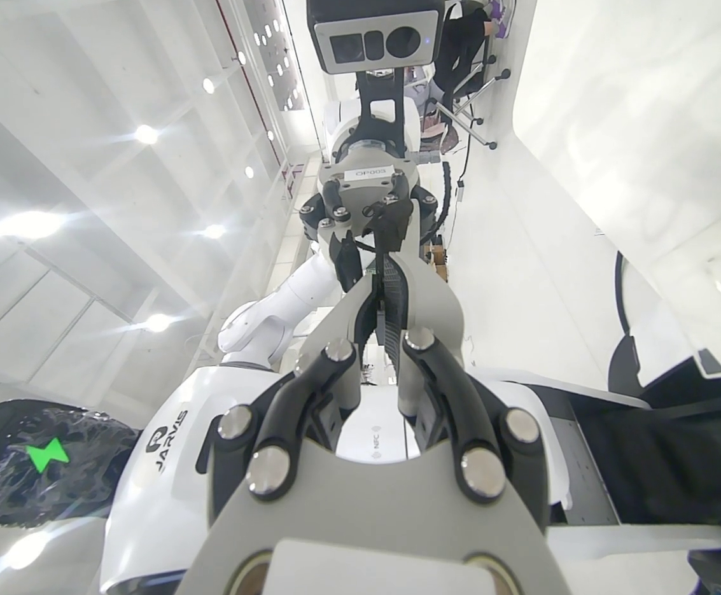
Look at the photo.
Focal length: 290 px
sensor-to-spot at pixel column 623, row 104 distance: 26 cm
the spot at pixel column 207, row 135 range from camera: 475 cm
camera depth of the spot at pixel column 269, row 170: 636 cm
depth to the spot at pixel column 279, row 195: 649 cm
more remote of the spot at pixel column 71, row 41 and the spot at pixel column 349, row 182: the spot at pixel column 71, row 41
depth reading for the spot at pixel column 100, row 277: 381 cm
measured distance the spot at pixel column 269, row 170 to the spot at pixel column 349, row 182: 711 cm
